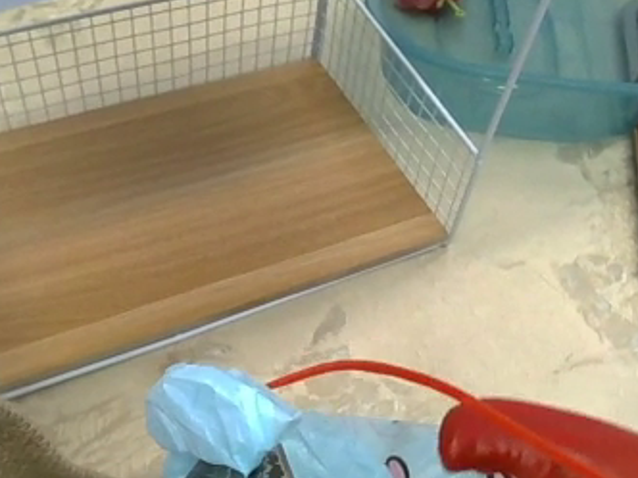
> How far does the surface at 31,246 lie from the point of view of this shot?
44.3 centimetres.
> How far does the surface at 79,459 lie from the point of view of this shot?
37.4 centimetres.
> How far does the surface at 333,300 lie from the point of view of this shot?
46.0 centimetres.
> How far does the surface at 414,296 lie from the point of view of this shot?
47.0 centimetres.
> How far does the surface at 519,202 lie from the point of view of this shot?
53.3 centimetres.
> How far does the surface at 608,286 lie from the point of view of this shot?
49.4 centimetres.
